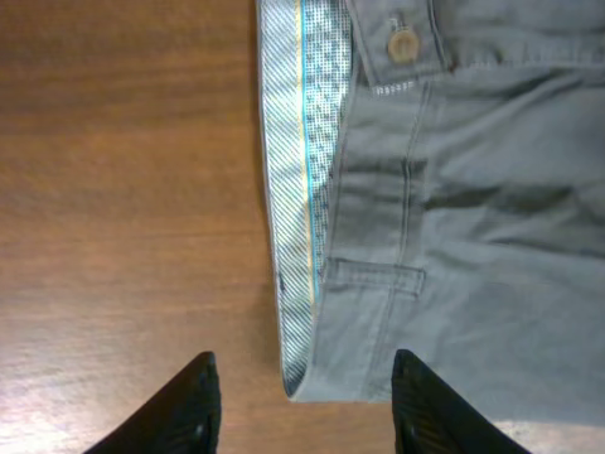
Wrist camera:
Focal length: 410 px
The distance between the lens and pixel (x=87, y=265) is 8.5 inches.
The distance of pixel (x=403, y=319) from pixel (x=446, y=109) is about 4.4 inches.
From where the picture was taken, pixel (x=403, y=319) is about 8.4 inches away.
